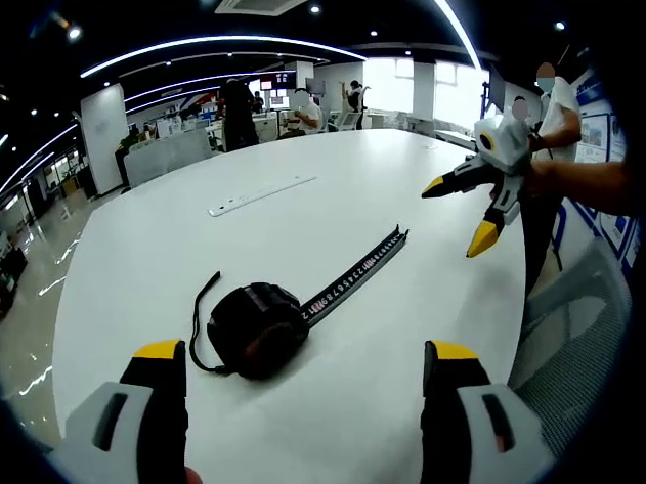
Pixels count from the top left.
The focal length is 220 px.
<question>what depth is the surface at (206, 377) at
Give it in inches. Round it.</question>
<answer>7</answer>
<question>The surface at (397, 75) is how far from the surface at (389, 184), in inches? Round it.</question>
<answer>242</answer>
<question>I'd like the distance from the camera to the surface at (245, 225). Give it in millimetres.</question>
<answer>408</answer>
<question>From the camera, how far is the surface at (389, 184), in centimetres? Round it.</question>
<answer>58</answer>
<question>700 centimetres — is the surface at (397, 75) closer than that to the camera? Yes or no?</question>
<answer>yes</answer>
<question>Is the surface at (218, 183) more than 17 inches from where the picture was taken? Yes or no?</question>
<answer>yes</answer>
